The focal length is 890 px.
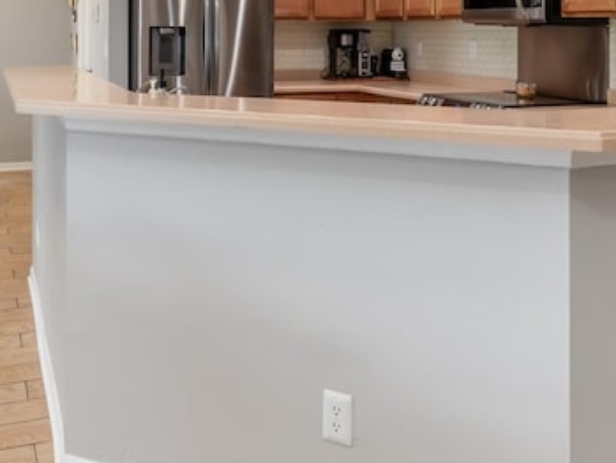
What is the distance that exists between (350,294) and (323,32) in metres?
5.30

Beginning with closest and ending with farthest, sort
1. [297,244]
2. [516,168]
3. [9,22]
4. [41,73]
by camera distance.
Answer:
[516,168] → [297,244] → [41,73] → [9,22]

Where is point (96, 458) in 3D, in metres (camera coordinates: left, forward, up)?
(0.58, 2.43, -0.62)

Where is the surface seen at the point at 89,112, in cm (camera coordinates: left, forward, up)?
(54, 216, 30)

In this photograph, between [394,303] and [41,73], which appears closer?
[394,303]

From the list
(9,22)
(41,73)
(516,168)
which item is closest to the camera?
(516,168)

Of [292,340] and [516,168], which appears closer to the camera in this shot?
[516,168]

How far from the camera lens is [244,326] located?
2.12m

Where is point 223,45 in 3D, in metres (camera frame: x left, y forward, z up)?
(0.57, 5.86, 1.25)

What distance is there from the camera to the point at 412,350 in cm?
189

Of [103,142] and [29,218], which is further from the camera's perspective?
[29,218]

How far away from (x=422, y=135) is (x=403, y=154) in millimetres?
133

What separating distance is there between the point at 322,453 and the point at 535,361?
58 cm

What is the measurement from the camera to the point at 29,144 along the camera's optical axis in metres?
8.35

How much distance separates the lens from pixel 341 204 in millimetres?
1924

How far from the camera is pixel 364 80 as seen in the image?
6.66m

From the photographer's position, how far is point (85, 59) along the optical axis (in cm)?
720

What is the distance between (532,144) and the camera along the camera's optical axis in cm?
155

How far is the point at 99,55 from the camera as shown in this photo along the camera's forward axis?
248 inches

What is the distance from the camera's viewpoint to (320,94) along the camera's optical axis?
627 cm

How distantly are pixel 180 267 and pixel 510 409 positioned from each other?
0.86m

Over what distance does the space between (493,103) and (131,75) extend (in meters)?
2.42

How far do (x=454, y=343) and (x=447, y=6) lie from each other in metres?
4.30
